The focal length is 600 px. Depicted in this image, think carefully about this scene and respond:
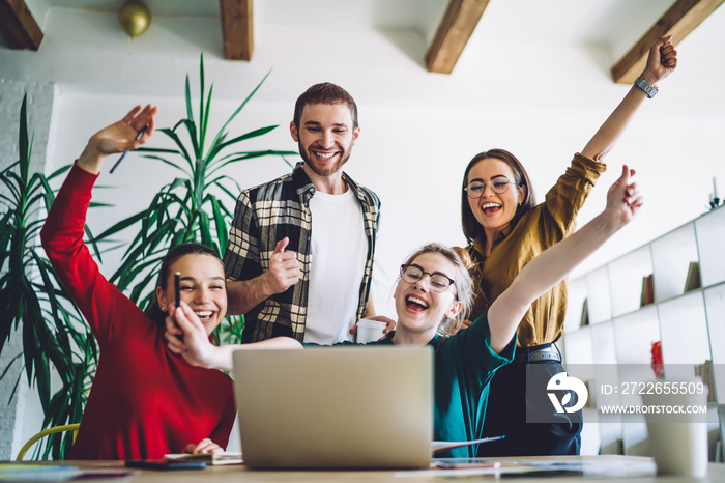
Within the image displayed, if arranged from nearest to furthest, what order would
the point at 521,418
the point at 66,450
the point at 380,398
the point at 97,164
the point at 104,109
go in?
the point at 380,398, the point at 97,164, the point at 521,418, the point at 66,450, the point at 104,109

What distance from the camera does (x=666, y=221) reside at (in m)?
4.90

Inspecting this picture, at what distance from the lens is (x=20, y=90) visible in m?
4.26

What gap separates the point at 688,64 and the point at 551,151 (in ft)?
4.60

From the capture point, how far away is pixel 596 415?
4.68m

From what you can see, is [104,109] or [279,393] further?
[104,109]

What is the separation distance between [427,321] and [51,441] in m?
1.99

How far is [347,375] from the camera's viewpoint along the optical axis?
75 centimetres

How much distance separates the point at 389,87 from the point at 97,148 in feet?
11.3

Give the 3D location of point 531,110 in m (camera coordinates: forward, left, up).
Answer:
(4.77, -1.35, 1.05)

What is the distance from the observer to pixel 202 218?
2.51 metres

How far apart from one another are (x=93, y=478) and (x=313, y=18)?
14.1 ft

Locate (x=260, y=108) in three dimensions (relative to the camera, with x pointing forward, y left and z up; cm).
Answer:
(452, 77, 101)

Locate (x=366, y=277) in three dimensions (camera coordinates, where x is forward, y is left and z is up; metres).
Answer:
(1.97, -0.01, -0.12)

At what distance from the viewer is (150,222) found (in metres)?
2.53

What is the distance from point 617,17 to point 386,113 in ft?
6.17

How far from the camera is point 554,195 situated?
1784mm

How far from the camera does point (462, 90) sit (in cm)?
463

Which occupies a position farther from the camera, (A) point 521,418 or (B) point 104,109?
(B) point 104,109

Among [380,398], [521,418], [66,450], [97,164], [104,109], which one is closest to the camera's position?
[380,398]

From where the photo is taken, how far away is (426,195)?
180 inches

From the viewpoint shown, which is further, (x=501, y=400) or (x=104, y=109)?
(x=104, y=109)

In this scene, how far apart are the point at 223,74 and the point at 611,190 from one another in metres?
3.76
